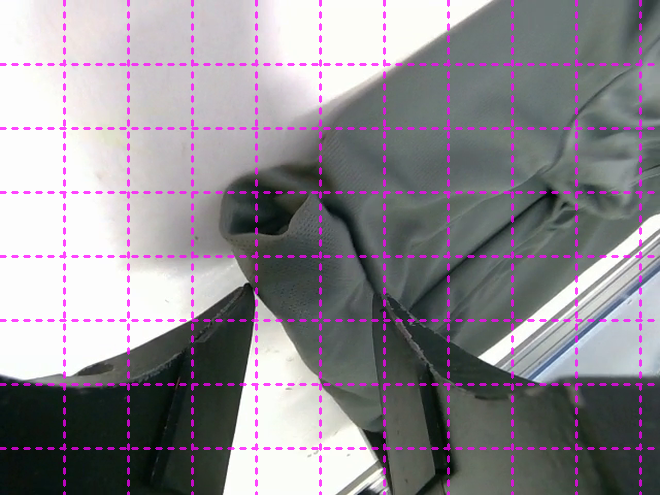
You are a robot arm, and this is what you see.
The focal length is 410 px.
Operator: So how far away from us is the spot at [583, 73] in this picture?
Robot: 19.7 centimeters
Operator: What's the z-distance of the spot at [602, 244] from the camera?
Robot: 29.6 centimeters
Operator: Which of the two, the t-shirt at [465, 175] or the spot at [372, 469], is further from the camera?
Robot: the spot at [372, 469]
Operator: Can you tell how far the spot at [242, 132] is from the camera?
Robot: 13.8 centimeters
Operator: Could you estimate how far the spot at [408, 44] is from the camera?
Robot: 15.0 centimeters
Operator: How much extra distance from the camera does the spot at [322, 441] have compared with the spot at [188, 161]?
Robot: 14.5 centimeters
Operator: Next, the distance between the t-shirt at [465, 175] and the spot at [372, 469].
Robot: 27.6 centimeters
